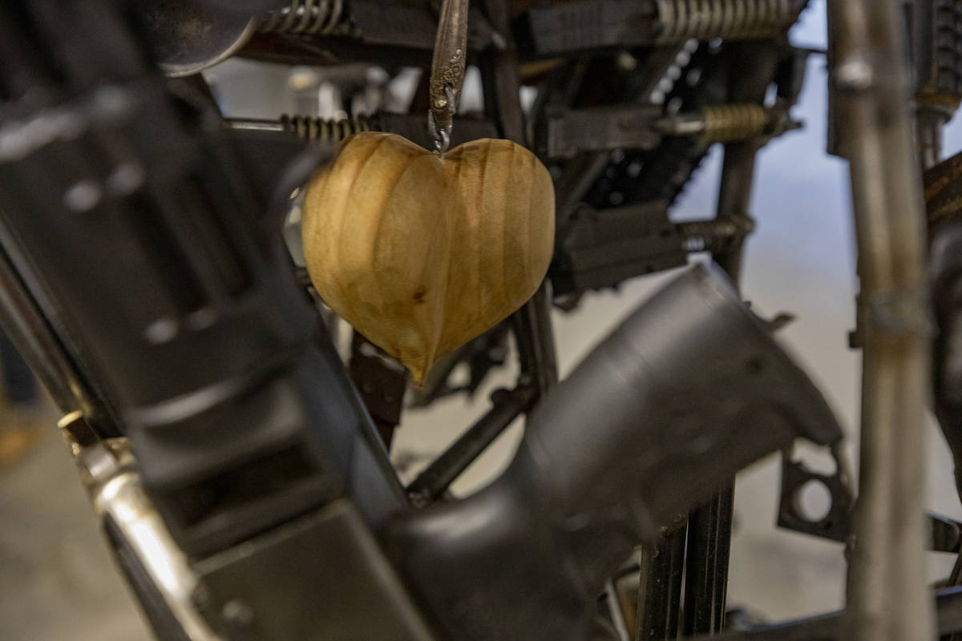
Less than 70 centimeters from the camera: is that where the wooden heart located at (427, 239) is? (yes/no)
yes

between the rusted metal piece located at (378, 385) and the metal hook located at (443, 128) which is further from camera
the rusted metal piece

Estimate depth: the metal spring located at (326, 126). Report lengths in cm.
approximately 45.8 centimeters

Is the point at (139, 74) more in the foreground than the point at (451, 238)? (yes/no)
yes

